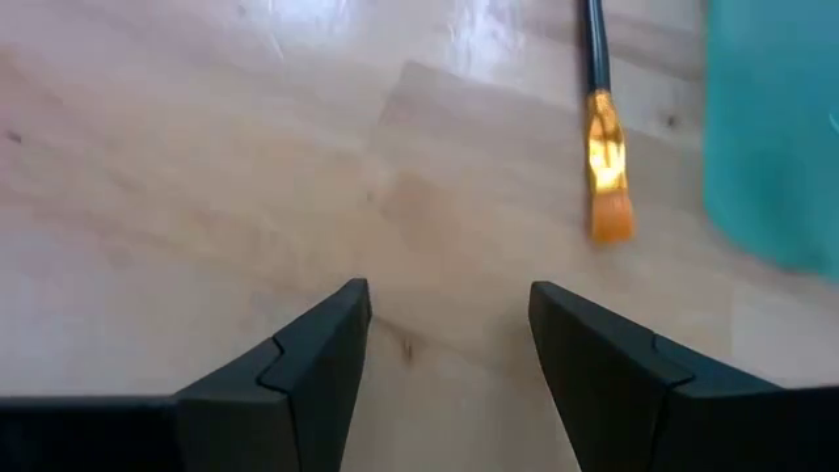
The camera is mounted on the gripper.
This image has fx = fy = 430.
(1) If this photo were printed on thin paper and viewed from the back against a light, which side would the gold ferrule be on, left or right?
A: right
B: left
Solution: B
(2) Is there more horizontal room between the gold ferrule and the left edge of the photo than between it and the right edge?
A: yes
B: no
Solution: A
